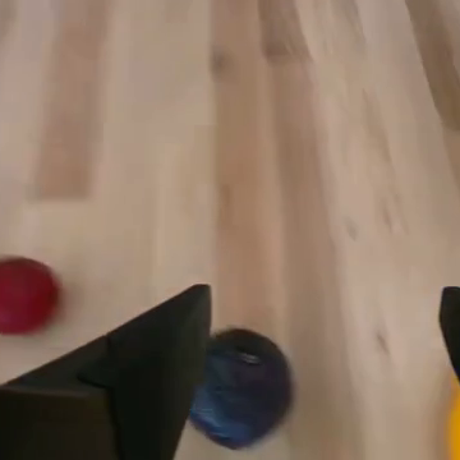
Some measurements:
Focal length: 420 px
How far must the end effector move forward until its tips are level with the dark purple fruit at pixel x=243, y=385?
I'd say 6 cm.
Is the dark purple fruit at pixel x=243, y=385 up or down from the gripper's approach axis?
Move the gripper down.
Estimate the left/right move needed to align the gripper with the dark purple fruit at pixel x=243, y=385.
Close to 3 cm left.
